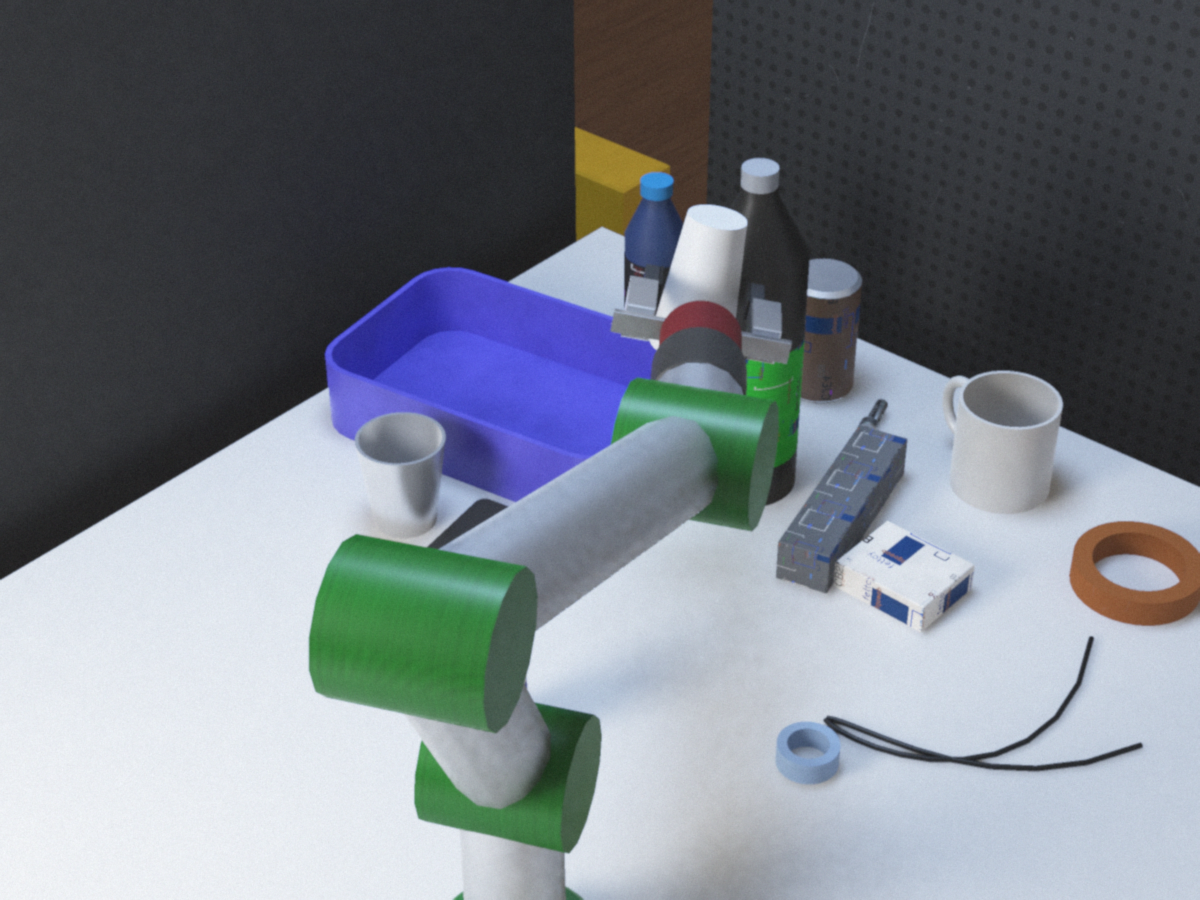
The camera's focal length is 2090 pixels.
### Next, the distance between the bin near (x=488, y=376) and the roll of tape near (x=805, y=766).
Best guess: 0.59 meters.

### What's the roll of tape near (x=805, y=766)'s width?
0.05 meters or so.

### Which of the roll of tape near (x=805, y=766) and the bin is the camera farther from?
The bin is more distant.

